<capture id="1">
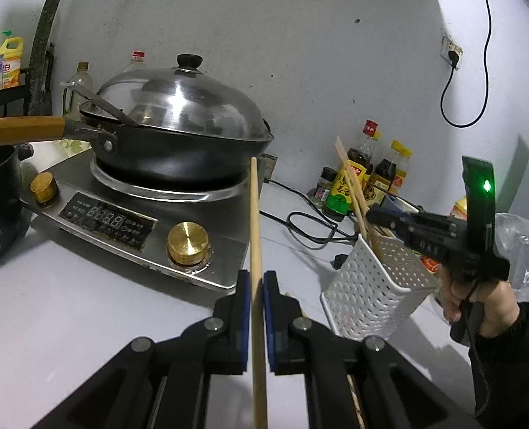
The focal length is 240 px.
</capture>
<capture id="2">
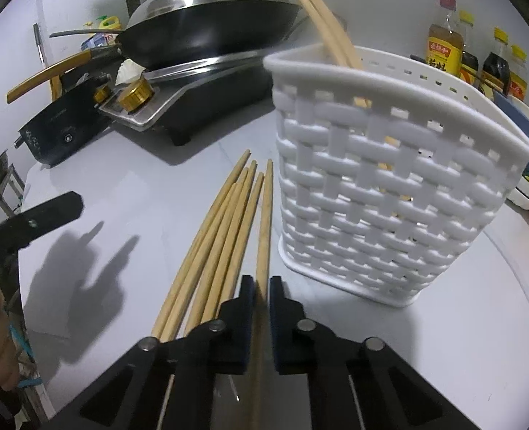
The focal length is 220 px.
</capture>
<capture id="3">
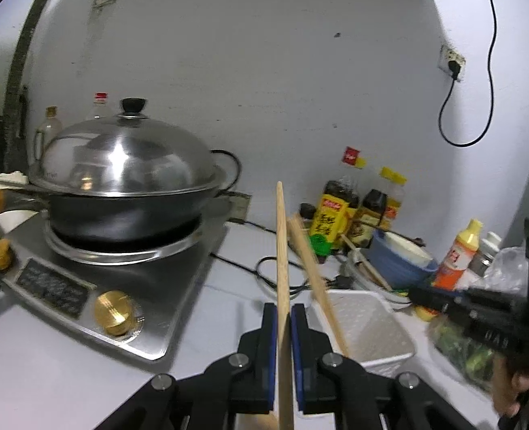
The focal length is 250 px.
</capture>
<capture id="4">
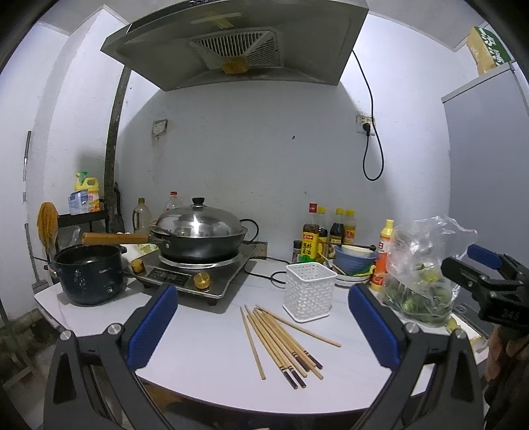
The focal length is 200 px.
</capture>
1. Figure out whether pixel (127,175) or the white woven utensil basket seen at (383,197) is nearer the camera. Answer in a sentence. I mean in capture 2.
The white woven utensil basket seen at (383,197) is in front.
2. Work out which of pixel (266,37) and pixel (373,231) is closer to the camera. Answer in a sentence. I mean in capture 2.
Pixel (373,231) is closer.
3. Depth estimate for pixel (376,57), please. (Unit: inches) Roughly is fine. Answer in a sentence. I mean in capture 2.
That's 4 inches.
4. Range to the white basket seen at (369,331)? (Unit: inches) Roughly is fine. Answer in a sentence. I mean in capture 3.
I'd say 10 inches.
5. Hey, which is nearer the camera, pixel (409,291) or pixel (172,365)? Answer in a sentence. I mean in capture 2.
That would be pixel (172,365).
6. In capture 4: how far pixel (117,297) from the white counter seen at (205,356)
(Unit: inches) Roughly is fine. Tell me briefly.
About 14 inches, straight-line.
